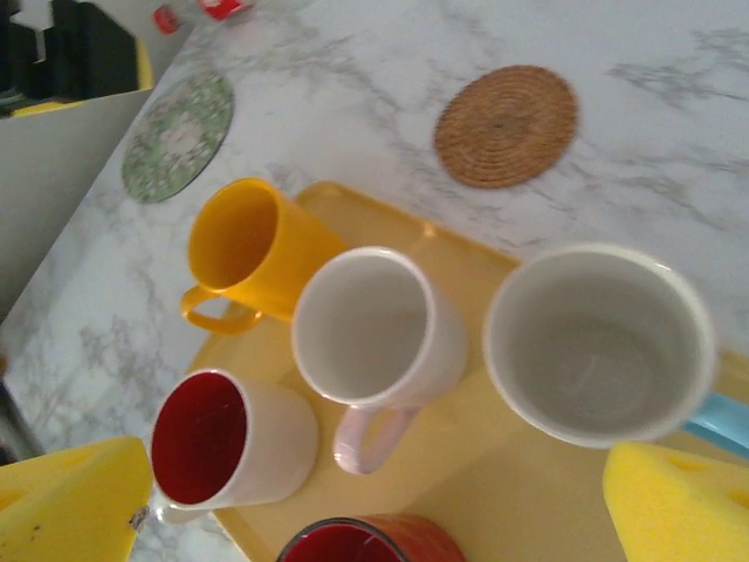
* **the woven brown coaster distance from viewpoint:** 34.8 centimetres
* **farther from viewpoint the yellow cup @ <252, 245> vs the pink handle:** the yellow cup
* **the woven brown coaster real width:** 10.7 centimetres
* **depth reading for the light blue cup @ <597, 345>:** 26.5 centimetres
